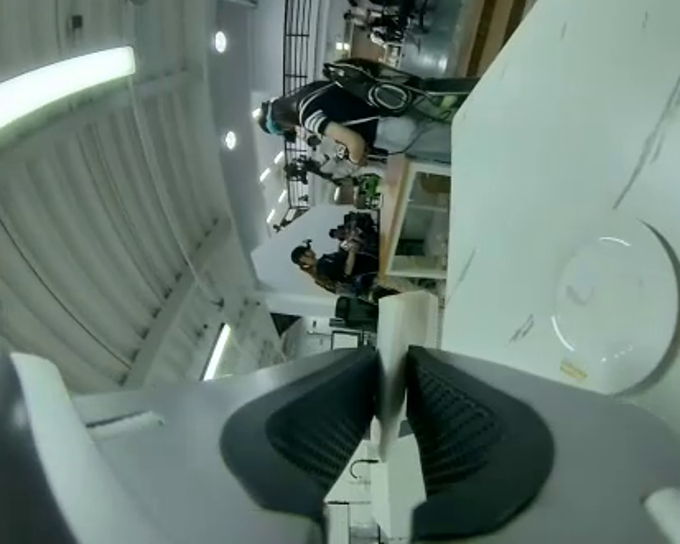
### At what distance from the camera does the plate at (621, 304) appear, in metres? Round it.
0.12 metres

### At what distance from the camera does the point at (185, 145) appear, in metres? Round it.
2.51 metres

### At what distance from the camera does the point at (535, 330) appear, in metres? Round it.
0.24 metres

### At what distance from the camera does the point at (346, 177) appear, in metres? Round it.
3.58 metres

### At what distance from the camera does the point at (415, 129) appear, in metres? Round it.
1.08 metres

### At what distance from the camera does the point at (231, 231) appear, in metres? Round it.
3.68 metres

